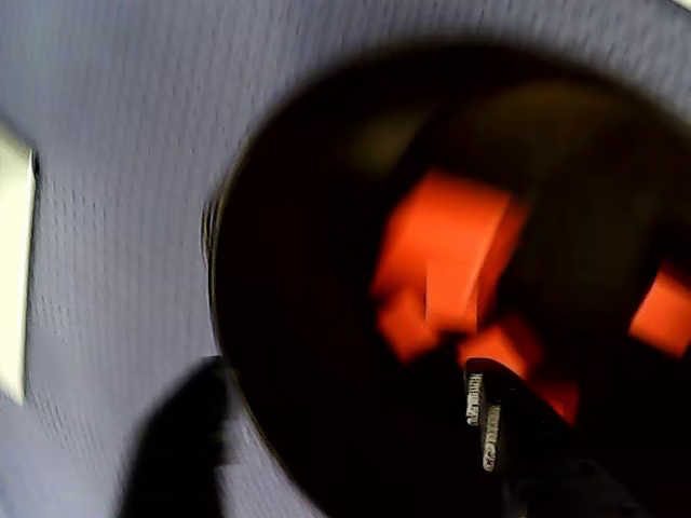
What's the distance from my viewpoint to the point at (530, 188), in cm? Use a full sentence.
The distance from the camera to the point at (530, 188) is 23.0 cm.
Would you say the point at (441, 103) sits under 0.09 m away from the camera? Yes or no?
no
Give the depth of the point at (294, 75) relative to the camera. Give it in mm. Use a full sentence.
Measured from the camera, the point at (294, 75) is 257 mm away.
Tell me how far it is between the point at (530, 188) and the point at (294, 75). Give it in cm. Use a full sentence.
Between the point at (530, 188) and the point at (294, 75), the distance is 11.7 cm.
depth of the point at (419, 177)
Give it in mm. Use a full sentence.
In this image, the depth of the point at (419, 177) is roughly 238 mm.
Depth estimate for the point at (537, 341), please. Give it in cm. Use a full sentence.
Seen from the camera, the point at (537, 341) lies at a depth of 23.7 cm.
